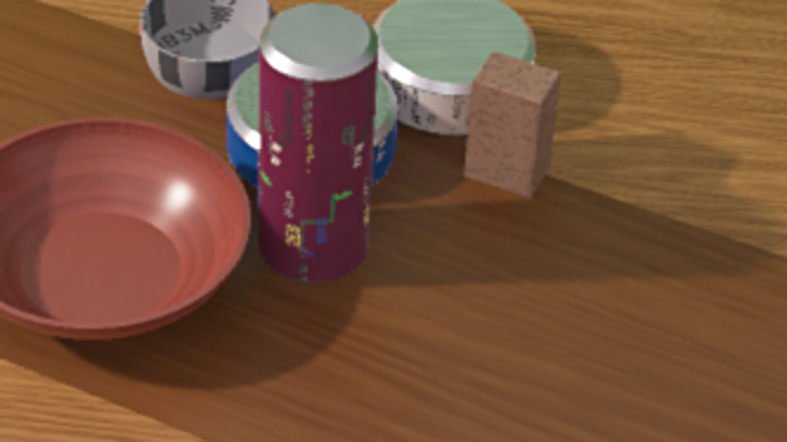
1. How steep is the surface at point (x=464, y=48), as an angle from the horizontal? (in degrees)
0
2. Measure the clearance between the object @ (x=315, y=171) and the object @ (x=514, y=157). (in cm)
6.7
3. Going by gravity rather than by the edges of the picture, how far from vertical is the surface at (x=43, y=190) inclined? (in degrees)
51
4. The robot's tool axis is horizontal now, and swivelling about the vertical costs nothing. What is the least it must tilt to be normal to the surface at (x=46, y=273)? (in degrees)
90
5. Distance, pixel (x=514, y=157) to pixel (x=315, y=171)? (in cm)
13.2
